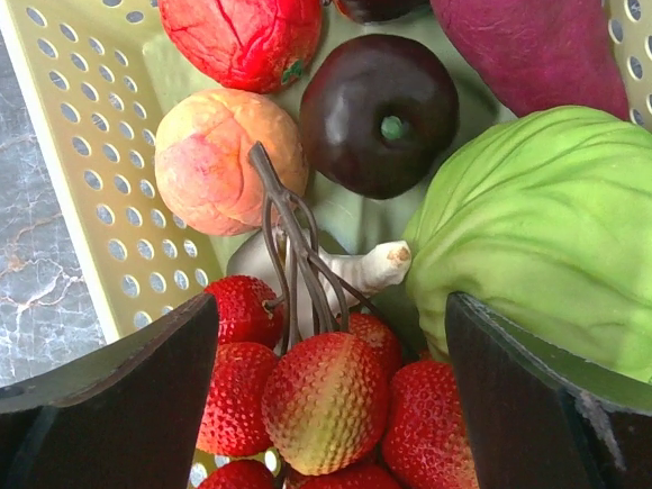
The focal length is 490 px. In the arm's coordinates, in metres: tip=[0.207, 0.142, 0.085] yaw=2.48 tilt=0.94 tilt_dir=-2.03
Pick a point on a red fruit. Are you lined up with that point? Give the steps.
Red fruit: pixel (427, 453)
Spot straight below the gripper: (346, 298)
Error right in the picture ~ 0.031 m
Error up in the picture ~ -0.038 m
Picture right, in the arm's axes = (cos(yaw), sin(yaw)) = (cos(2.48), sin(2.48)) = (-0.789, 0.614)
Picture up, in the arm's axes = (-sin(yaw), cos(yaw)) = (-0.614, -0.789)
Move = error right * picture right + error up * picture up = 0.031 * (-0.789, 0.614) + (-0.038) * (-0.614, -0.789) = (-0.001, 0.049) m
Target = tip + move = (0.207, 0.142) + (-0.001, 0.049) = (0.206, 0.191) m
Distance to move = sqrt((-0.001)**2 + 0.049**2) = 0.049 m
Lined up (within 0.02 m)? 0.049 >= 0.02, so no
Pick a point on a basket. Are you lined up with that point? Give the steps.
Basket: pixel (106, 74)
Spot straight below the gripper: (346, 298)
Error right in the picture ~ -0.123 m
Error up in the picture ~ 0.099 m
Picture right, in the arm's axes = (cos(yaw), sin(yaw)) = (cos(2.48), sin(2.48)) = (-0.789, 0.614)
Picture up, in the arm's axes = (-sin(yaw), cos(yaw)) = (-0.614, -0.789)
Move = error right * picture right + error up * picture up = -0.123 * (-0.789, 0.614) + 0.099 * (-0.614, -0.789) = (0.036, -0.154) m
Target = tip + move = (0.207, 0.142) + (0.036, -0.154) = (0.243, -0.012) m
Distance to move = sqrt(0.036**2 + (-0.154)**2) = 0.158 m
Lined up (within 0.02 m)? 0.158 >= 0.02, so no
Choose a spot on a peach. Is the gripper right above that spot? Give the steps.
Peach: pixel (222, 119)
Spot straight below the gripper: (346, 298)
Error right in the picture ~ -0.049 m
Error up in the picture ~ 0.066 m
Picture right, in the arm's axes = (cos(yaw), sin(yaw)) = (cos(2.48), sin(2.48)) = (-0.789, 0.614)
Picture up, in the arm's axes = (-sin(yaw), cos(yaw)) = (-0.614, -0.789)
Move = error right * picture right + error up * picture up = -0.049 * (-0.789, 0.614) + 0.066 * (-0.614, -0.789) = (-0.002, -0.082) m
Target = tip + move = (0.207, 0.142) + (-0.002, -0.082) = (0.205, 0.060) m
Distance to move = sqrt((-0.002)**2 + (-0.082)**2) = 0.082 m
Lined up (within 0.02 m)? 0.082 >= 0.02, so no
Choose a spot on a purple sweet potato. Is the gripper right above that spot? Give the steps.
Purple sweet potato: pixel (523, 24)
Spot straight below the gripper: (346, 298)
Error right in the picture ~ 0.058 m
Error up in the picture ~ 0.085 m
Picture right, in the arm's axes = (cos(yaw), sin(yaw)) = (cos(2.48), sin(2.48)) = (-0.789, 0.614)
Picture up, in the arm's axes = (-sin(yaw), cos(yaw)) = (-0.614, -0.789)
Move = error right * picture right + error up * picture up = 0.058 * (-0.789, 0.614) + 0.085 * (-0.614, -0.789) = (-0.098, -0.031) m
Target = tip + move = (0.207, 0.142) + (-0.098, -0.031) = (0.109, 0.111) m
Distance to move = sqrt((-0.098)**2 + (-0.031)**2) = 0.103 m
Lined up (within 0.02 m)? 0.103 >= 0.02, so no
